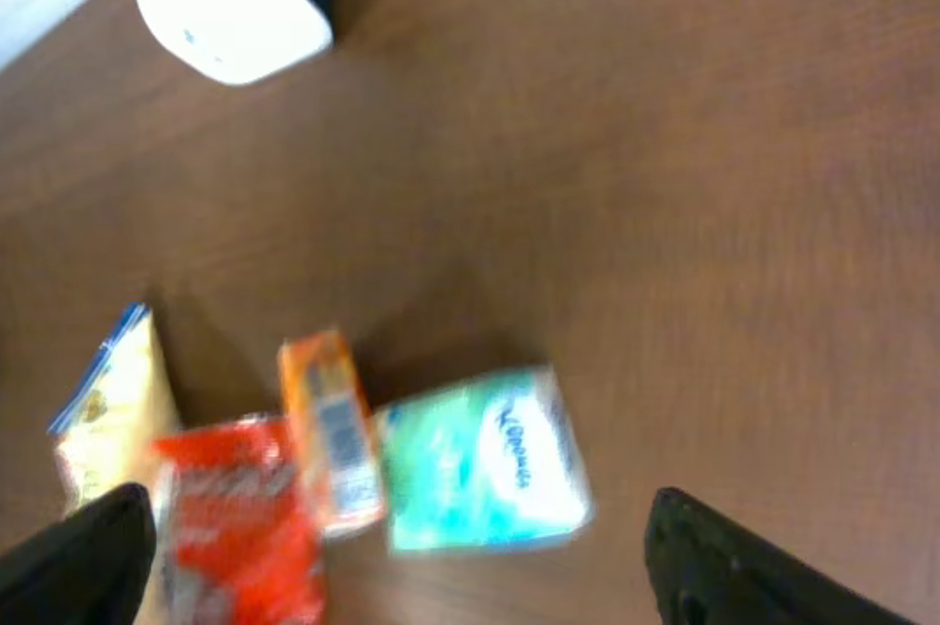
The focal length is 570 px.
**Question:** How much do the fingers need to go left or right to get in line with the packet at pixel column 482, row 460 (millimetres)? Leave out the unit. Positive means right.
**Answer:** 29

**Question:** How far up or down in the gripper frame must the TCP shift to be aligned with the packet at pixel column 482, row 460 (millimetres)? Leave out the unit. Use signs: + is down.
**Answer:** 59

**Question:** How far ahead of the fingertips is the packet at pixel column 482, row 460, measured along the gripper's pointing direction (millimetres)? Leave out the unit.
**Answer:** 85

